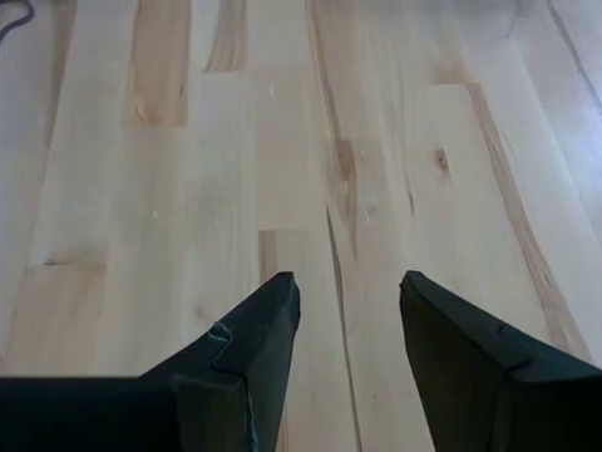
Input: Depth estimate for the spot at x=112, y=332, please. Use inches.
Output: approximately 8.8 in
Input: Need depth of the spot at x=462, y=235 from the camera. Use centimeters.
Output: approximately 25.4 cm
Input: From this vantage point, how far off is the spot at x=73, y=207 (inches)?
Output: approximately 9.9 in
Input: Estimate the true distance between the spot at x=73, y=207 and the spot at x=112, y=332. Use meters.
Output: approximately 0.082 m
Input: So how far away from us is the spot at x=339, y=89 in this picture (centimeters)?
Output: approximately 29.8 cm
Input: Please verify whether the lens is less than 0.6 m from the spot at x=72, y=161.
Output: yes
